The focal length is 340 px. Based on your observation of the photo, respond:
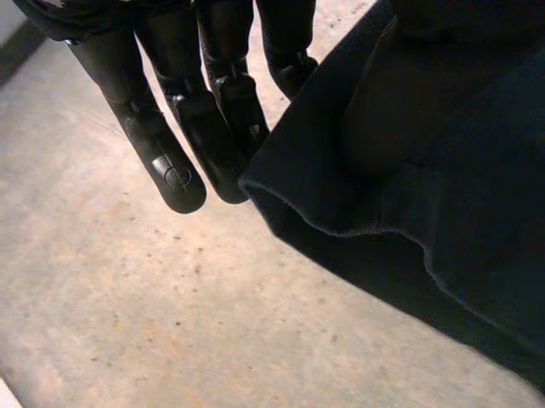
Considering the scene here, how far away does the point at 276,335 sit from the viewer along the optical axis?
0.564m

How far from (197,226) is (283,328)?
0.879 feet

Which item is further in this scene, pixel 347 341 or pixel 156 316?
pixel 156 316

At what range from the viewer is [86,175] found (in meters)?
0.825

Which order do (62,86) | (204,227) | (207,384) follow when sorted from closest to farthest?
(207,384)
(204,227)
(62,86)

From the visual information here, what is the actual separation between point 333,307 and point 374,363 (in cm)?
10.2

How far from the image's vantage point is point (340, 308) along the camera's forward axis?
552 mm

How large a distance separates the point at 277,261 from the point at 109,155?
1.716 ft

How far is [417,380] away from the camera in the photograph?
0.486 meters

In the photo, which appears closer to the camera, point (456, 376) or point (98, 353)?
point (456, 376)

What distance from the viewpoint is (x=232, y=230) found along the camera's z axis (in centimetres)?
66.0

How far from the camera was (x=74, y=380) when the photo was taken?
632mm

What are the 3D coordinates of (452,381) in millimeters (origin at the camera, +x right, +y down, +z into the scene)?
(257, 251, 474)

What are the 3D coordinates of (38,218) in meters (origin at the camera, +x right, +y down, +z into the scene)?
(-0.574, 0.029, 0.810)

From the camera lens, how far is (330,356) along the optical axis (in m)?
0.529

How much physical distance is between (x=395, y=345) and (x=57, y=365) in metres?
0.637

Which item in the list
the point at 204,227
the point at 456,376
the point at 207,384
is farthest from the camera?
the point at 204,227

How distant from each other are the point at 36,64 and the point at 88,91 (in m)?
0.291

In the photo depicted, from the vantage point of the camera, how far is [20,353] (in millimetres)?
684

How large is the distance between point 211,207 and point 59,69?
2.498ft

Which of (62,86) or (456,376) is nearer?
(456,376)

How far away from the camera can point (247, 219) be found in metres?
0.660

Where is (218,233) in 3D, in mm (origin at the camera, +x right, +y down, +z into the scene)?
(-109, 53, 666)
